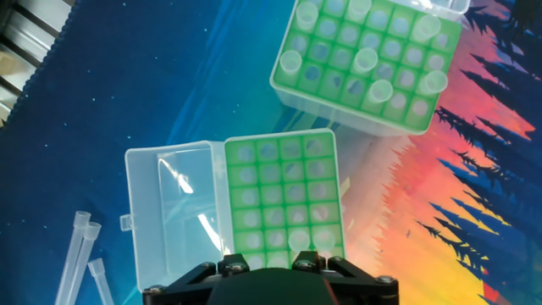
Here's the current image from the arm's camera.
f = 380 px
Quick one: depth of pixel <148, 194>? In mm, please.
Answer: about 385 millimeters
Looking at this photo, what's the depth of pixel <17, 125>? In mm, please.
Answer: about 439 millimeters
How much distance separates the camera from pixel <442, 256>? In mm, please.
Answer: about 419 millimeters
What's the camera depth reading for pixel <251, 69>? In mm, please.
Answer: about 425 millimeters
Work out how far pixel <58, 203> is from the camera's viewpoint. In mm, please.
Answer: about 438 millimeters
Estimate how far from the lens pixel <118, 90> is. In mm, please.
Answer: about 433 millimeters
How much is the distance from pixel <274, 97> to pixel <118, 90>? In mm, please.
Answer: about 177 millimeters
